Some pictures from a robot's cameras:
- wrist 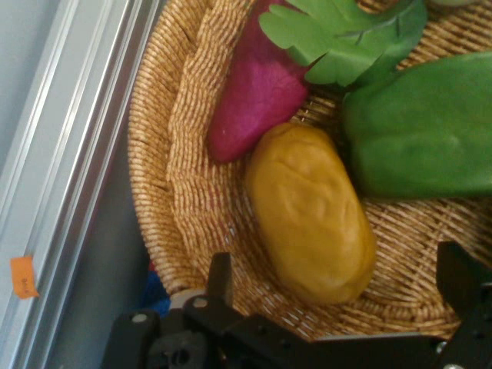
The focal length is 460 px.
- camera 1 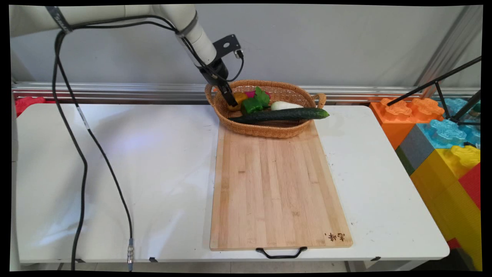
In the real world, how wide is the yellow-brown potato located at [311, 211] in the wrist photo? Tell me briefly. Roughly 4.7 cm.
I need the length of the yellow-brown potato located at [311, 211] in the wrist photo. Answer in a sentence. I'd put the yellow-brown potato located at [311, 211] in the wrist photo at 9.0 cm.
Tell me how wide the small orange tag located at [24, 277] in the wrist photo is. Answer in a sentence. I'd say 1.8 cm.
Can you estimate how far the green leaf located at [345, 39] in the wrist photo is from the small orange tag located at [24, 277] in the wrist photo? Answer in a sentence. They're about 29.7 cm apart.
